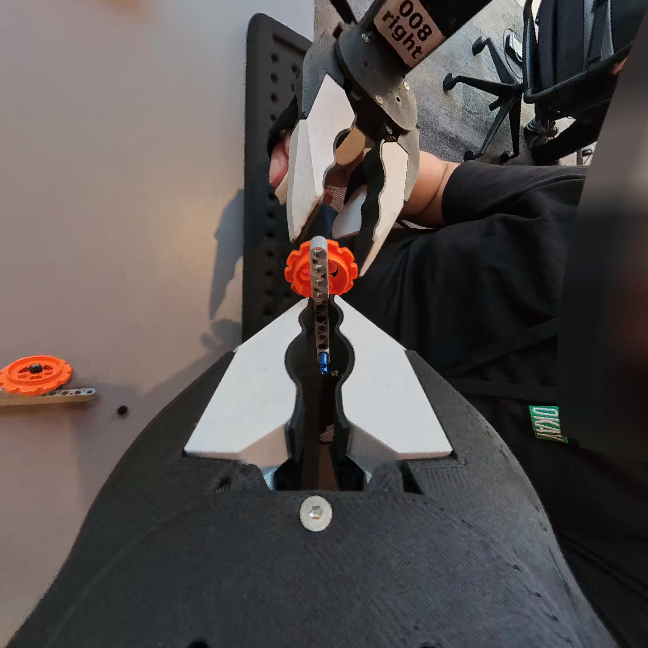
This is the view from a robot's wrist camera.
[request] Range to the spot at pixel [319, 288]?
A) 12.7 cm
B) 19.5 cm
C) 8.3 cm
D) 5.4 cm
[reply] A
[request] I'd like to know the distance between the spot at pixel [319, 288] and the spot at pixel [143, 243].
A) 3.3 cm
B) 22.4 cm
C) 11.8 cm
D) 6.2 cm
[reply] B
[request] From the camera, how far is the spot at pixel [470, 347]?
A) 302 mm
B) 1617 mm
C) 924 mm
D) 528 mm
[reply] A
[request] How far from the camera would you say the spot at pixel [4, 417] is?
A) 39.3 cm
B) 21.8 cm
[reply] B
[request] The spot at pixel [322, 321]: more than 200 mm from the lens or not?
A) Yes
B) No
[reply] B
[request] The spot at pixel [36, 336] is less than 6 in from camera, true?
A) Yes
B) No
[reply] B
